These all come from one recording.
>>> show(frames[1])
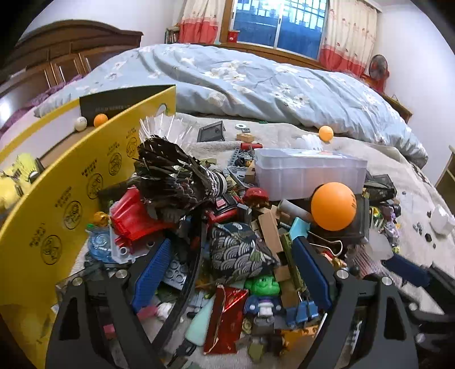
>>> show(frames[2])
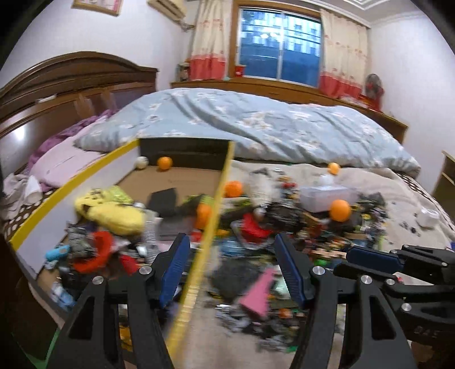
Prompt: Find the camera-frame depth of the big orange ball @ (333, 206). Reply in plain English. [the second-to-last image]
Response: 4.5 in, roughly.

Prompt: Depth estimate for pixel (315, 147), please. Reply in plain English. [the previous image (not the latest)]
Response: Roughly 10.0 in from the viewpoint.

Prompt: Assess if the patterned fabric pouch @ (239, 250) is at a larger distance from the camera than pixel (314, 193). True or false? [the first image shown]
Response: false

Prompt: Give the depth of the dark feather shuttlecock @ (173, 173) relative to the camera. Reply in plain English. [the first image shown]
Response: About 3.9 in.

